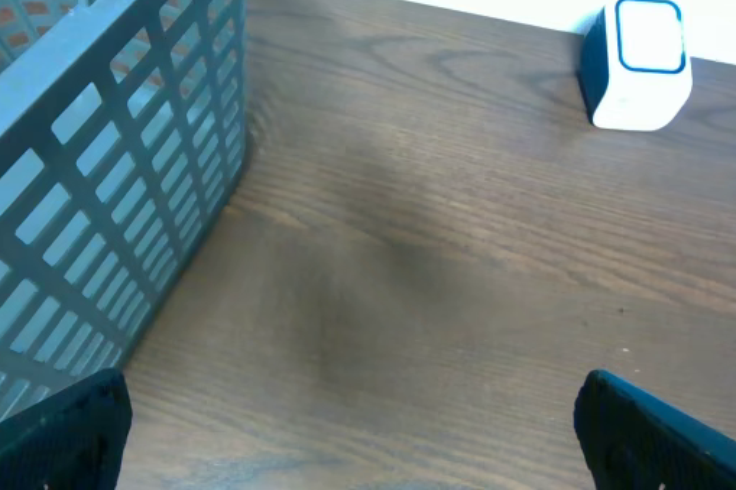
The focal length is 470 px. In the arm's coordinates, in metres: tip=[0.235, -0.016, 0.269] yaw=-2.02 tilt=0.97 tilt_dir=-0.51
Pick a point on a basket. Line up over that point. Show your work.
Basket: at (67, 187)
Spot straight below the gripper: (311, 464)
Offset right in the picture: about -0.110 m
Offset up in the picture: about 0.092 m
Picture right, in the arm's axes = (cos(yaw), sin(yaw)) = (cos(-2.02), sin(-2.02)) = (-0.434, -0.901)
Picture up, in the arm's axes = (-sin(yaw), cos(yaw)) = (0.901, -0.434)
Move = offset right * picture right + offset up * picture up = -0.110 * (-0.434, -0.901) + 0.092 * (0.901, -0.434) = (0.131, 0.059) m
New position = tip + move = (0.235, -0.016) + (0.131, 0.059) = (0.366, 0.043) m
Distance to move = sqrt(0.131^2 + 0.059^2) = 0.144 m
Lined up to begin with (within 0.02 m)? 0.144 >= 0.02, so no
